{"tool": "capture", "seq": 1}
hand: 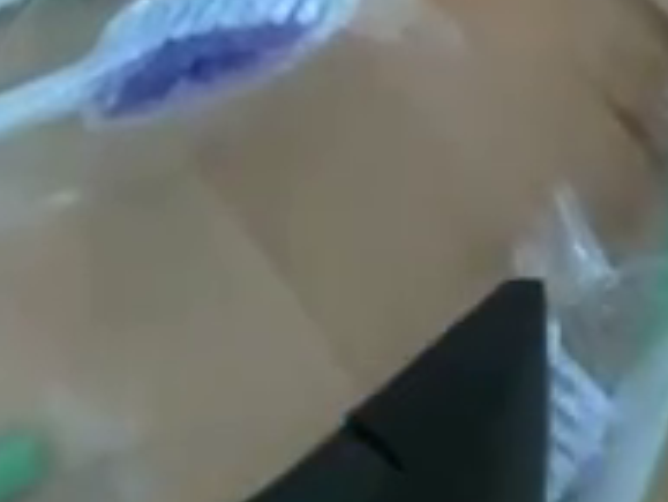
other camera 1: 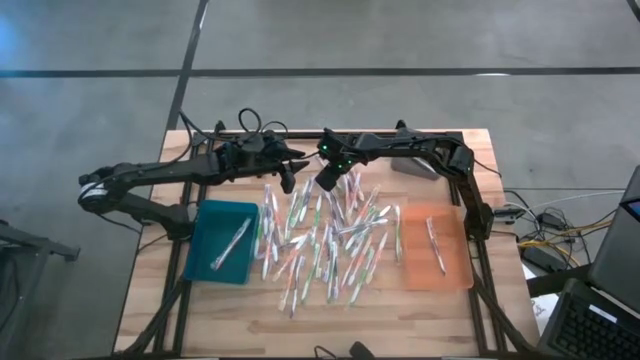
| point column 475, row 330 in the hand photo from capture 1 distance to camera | 9 centimeters |
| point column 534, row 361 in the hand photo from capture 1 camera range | 9 centimeters |
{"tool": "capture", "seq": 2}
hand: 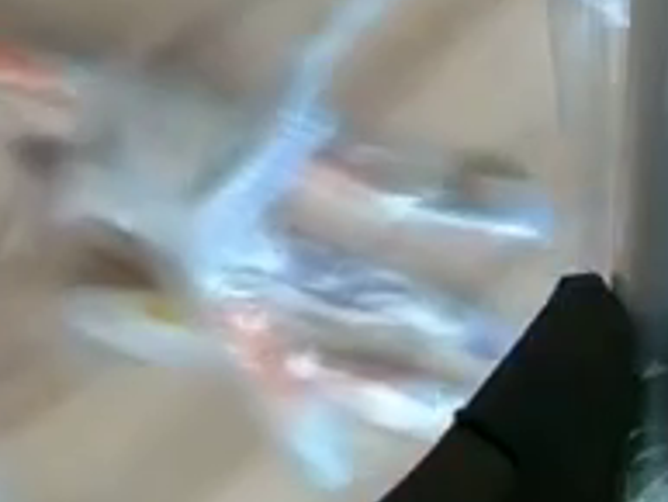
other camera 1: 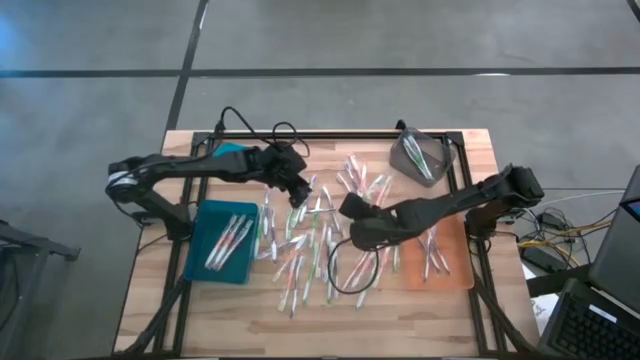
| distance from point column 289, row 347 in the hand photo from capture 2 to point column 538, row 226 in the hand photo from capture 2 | 9 centimeters |
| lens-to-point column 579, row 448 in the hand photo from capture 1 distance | 13 centimeters |
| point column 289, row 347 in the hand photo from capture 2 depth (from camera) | 31 centimeters |
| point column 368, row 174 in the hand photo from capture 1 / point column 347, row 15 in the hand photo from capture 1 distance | 2 centimeters |
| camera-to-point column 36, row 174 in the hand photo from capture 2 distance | 24 centimeters |
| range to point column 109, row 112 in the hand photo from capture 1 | 13 centimeters |
